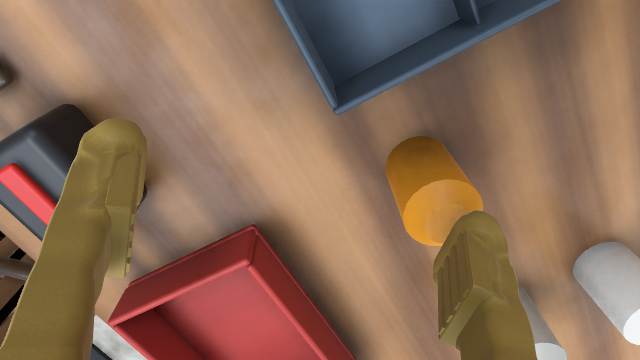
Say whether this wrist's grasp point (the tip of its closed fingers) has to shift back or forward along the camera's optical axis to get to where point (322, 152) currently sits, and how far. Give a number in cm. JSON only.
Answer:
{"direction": "forward", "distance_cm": 6.0}

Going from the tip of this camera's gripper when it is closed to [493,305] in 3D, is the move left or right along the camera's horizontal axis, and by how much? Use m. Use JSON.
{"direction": "right", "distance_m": 0.049}

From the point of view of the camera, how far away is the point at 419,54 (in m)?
0.152

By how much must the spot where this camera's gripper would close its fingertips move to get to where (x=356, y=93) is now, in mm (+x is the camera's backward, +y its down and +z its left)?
(-16, -40, -19)

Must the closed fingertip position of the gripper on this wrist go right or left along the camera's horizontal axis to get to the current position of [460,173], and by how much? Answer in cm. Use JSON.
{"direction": "right", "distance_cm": 6.2}

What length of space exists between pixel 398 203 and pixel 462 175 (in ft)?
0.092

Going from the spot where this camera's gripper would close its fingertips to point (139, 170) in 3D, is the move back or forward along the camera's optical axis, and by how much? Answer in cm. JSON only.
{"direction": "back", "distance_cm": 2.8}

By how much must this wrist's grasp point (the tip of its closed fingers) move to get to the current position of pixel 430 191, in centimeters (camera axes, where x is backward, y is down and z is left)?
(-1.9, -0.3, -4.8)

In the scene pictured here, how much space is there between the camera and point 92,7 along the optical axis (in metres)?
0.162

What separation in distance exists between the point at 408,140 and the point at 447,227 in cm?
5.1

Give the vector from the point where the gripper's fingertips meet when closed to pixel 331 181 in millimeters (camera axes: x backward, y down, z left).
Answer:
(-68, -7, -11)

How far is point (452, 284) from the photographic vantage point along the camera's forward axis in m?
0.121

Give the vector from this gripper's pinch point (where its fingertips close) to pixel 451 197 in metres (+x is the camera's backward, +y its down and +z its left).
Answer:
(-0.017, -0.001, -0.055)

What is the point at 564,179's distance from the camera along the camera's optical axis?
0.676ft

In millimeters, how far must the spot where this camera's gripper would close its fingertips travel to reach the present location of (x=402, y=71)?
59

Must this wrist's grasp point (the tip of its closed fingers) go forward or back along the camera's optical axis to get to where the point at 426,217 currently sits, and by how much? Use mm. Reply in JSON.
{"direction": "forward", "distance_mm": 19}

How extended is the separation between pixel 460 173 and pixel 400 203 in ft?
0.087

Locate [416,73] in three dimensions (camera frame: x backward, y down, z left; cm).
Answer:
(-14.3, -3.8, -3.4)

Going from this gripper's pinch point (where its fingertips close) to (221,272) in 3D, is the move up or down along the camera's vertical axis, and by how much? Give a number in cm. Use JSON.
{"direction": "down", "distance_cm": 3.6}

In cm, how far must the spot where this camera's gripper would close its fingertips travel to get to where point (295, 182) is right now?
6.8
